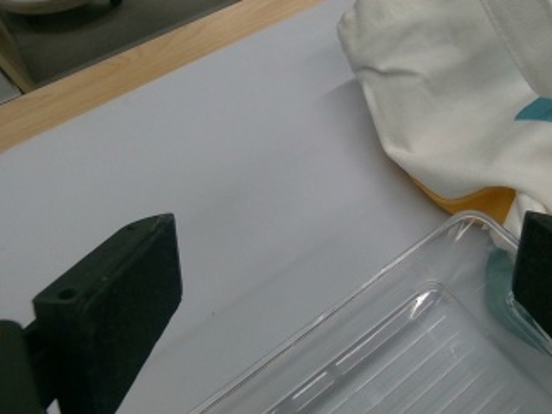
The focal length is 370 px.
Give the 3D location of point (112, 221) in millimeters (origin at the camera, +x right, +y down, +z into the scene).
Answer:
(-110, 10, 261)

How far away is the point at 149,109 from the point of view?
0.318 meters

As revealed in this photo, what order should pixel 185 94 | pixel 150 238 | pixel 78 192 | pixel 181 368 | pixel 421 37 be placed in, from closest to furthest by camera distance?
1. pixel 150 238
2. pixel 181 368
3. pixel 421 37
4. pixel 78 192
5. pixel 185 94

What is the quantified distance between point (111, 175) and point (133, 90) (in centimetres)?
9.3

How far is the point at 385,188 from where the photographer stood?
24.6 cm

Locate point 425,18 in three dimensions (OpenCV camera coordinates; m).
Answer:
(0.096, -0.122, 0.232)

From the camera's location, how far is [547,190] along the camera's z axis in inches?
7.21

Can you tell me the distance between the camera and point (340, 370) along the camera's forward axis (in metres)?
0.190

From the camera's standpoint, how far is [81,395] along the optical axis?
6.5 centimetres

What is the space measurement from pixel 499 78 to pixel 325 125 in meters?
0.122

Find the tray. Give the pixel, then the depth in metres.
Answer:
(421, 354), 0.188 metres

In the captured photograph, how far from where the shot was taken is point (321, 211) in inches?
9.57

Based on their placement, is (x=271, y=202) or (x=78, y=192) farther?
(x=78, y=192)

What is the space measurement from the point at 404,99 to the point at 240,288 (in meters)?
0.160

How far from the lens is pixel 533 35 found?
0.170 m

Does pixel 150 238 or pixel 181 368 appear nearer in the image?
pixel 150 238

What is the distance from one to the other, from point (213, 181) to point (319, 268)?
0.100 m

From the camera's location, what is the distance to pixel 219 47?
0.387 m

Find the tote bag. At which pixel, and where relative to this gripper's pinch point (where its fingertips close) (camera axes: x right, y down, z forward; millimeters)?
(535, 111), offset (133, -63, 95)
